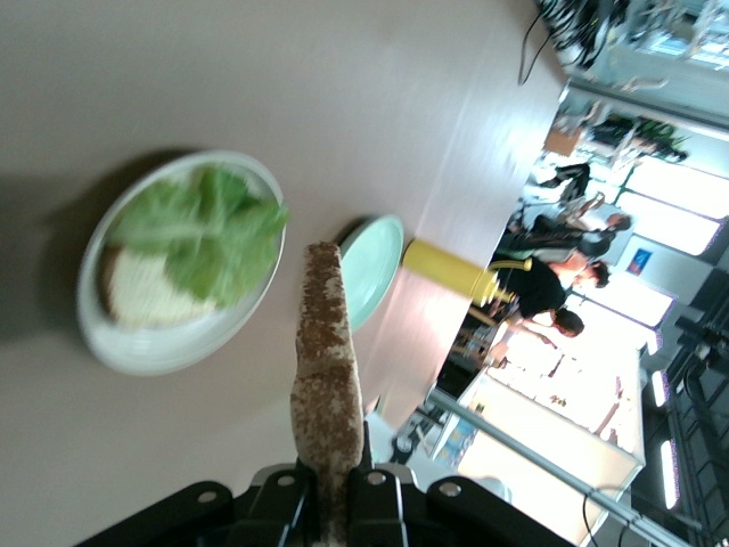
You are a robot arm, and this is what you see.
measured depth of the plate located at (x=373, y=247): 69.5 cm
the lettuce est. width: 10.3 cm
